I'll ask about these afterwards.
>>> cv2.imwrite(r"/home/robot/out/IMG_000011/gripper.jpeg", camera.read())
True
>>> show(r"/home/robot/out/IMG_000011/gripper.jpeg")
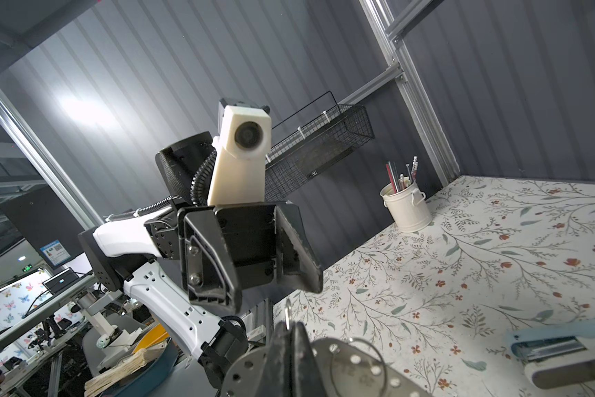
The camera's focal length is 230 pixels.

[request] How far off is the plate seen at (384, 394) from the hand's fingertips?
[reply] 1.6 inches
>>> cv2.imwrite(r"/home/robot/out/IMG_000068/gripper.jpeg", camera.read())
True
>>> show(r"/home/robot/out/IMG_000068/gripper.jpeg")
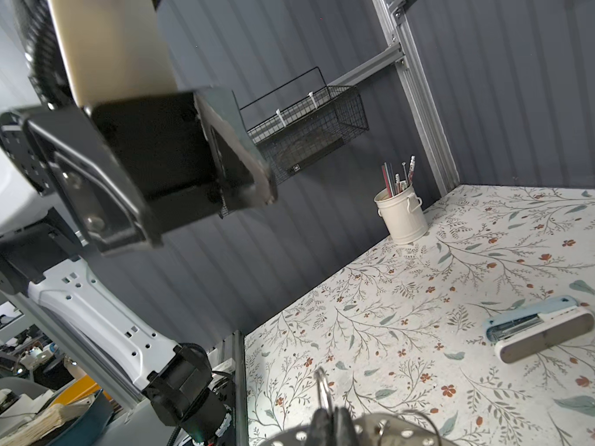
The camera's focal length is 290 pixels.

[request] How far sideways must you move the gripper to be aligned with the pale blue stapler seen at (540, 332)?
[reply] 9.1 inches to the right
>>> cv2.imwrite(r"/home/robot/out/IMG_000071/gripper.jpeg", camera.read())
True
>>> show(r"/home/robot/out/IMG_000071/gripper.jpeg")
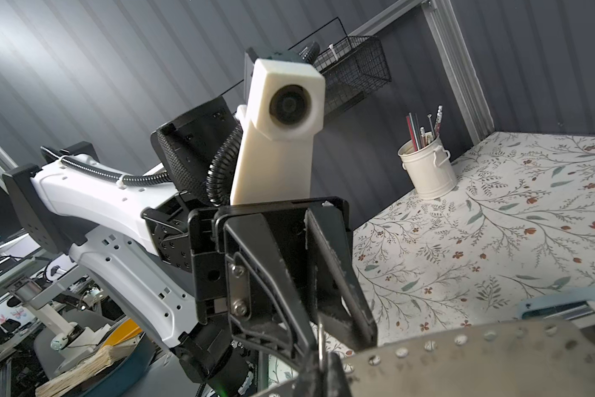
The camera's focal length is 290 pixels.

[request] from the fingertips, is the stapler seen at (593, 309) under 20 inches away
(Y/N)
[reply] Y
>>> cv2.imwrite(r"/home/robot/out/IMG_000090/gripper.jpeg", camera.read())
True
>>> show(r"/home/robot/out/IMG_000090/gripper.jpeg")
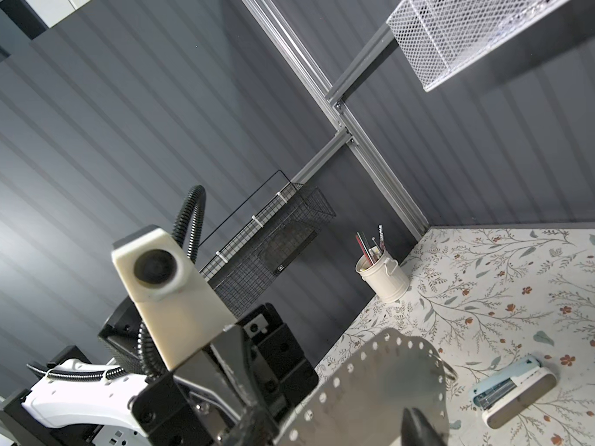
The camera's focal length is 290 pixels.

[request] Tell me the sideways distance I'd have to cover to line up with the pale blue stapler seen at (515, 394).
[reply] 9.4 inches to the right
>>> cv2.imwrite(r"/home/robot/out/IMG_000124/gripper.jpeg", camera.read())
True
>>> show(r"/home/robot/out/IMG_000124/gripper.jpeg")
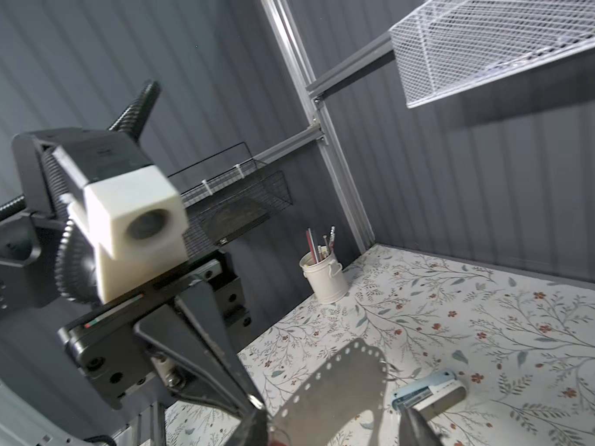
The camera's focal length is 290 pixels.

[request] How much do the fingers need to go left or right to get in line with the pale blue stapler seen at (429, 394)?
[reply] 5.5 inches to the right
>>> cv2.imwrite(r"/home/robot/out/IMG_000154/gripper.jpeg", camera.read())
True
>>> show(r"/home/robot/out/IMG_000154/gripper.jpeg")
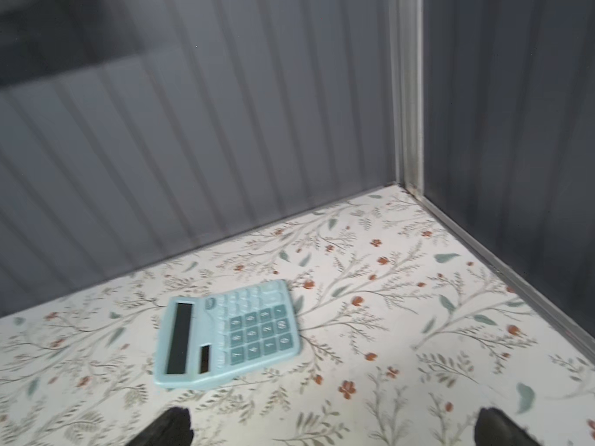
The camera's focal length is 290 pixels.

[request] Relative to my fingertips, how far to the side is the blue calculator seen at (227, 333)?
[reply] 4.6 inches to the left
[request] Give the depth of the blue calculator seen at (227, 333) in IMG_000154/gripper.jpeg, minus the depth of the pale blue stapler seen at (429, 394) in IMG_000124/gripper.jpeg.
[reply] -3.3 inches
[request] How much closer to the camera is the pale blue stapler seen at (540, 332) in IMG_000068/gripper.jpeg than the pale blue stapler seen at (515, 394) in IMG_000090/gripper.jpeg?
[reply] 2.2 inches
